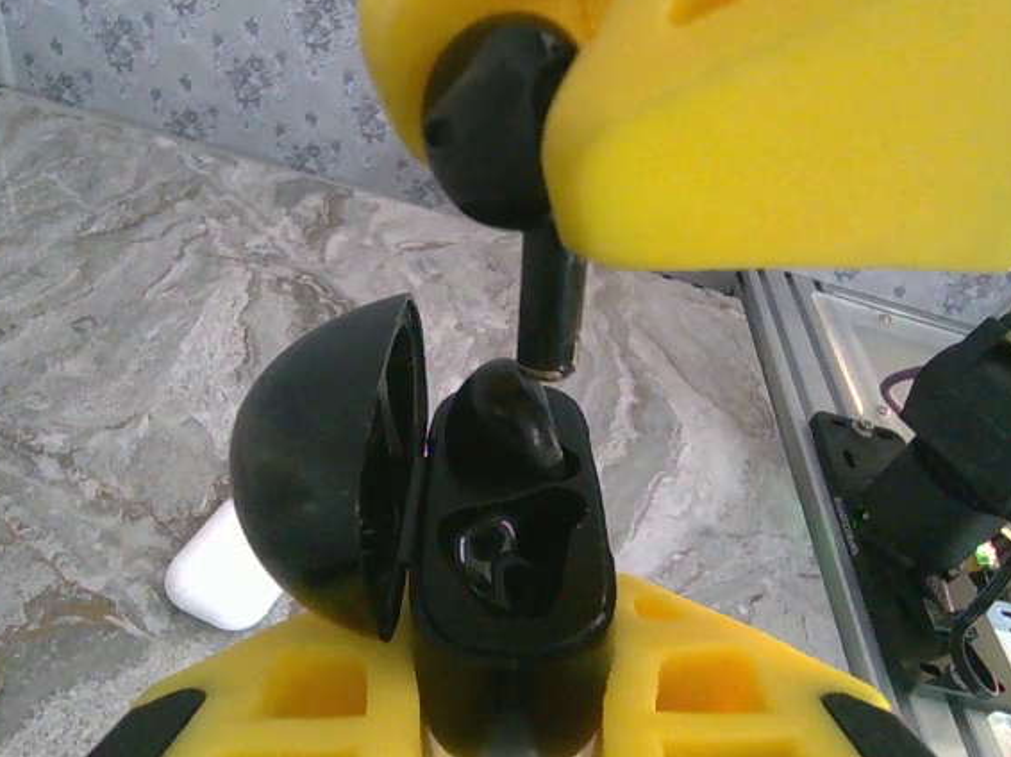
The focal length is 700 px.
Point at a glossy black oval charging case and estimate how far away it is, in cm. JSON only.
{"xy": [493, 525], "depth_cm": 7.3}
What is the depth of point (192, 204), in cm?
50.7
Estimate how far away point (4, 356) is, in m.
0.361
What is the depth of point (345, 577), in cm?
6.1
